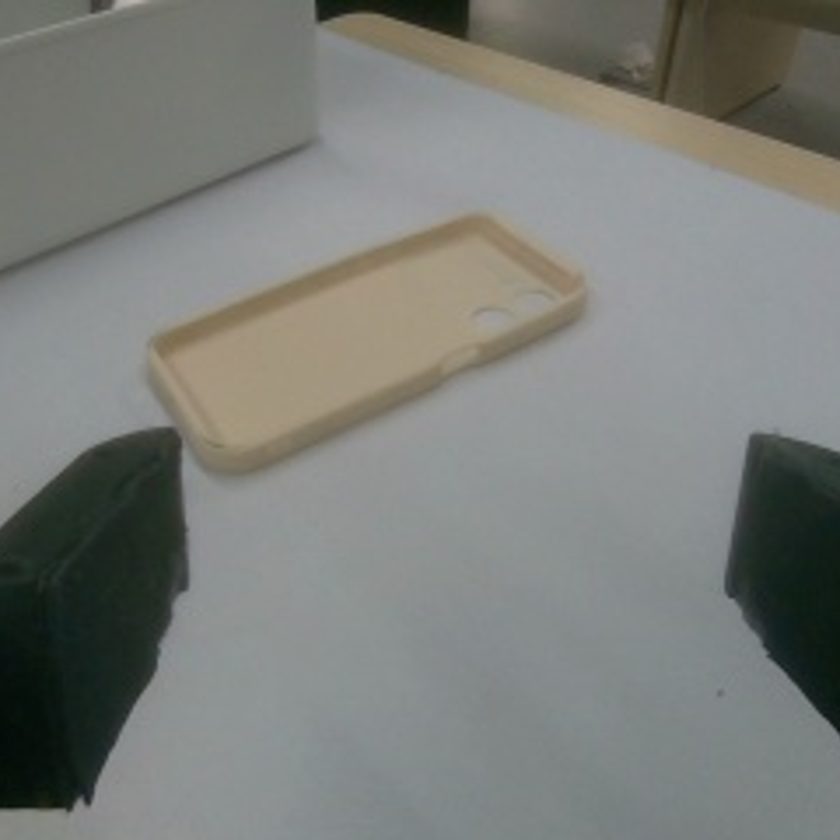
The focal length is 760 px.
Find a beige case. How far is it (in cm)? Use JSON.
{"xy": [292, 362], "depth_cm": 29.7}
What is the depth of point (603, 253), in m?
0.341
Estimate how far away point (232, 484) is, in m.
0.256
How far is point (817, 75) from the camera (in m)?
2.148
